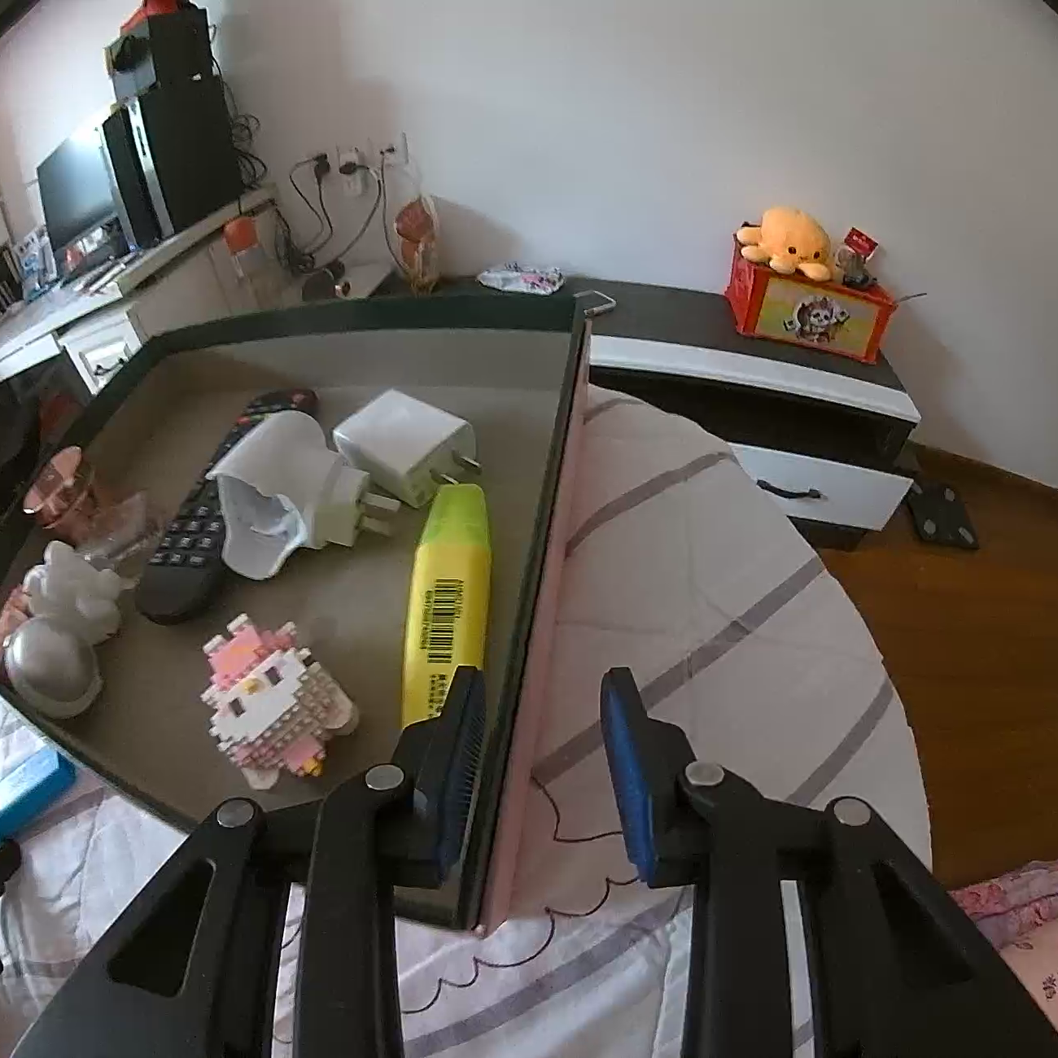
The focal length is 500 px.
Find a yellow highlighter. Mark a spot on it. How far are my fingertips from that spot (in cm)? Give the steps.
Where the fingertips would meet: at (542, 696), depth ≈ 12.9 cm
Yellow highlighter: at (452, 560), depth ≈ 16.5 cm
Ahead = object depth − fingertip depth = 16.5 − 12.9 = 3.6 cm
Right of the fingertips ≈ -3.0 cm
Down from the fingertips ≈ -3.6 cm
Distance = √(ahead² + right² + down²) = √(3.6² + (-3.0)² + (-3.6)²) = 5.9 cm
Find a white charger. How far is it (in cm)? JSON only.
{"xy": [411, 446], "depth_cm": 19.2}
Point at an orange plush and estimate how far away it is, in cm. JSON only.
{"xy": [791, 240], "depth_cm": 69.9}
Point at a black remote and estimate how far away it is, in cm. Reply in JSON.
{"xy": [181, 582], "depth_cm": 16.1}
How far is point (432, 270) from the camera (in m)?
0.99
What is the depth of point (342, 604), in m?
0.17
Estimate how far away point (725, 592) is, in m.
0.17
